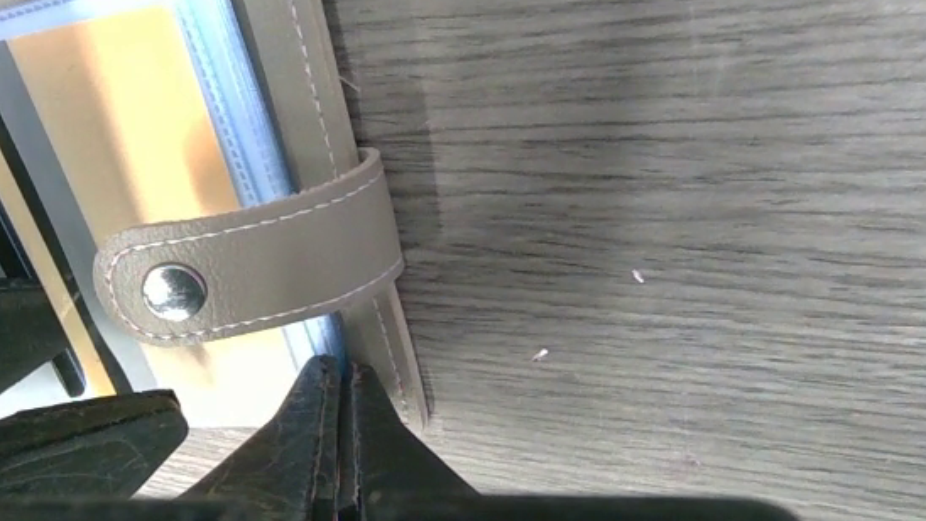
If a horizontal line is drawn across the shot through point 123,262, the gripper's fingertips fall below it.
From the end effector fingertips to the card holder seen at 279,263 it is 4 cm.
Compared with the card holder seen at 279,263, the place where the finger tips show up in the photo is lower.
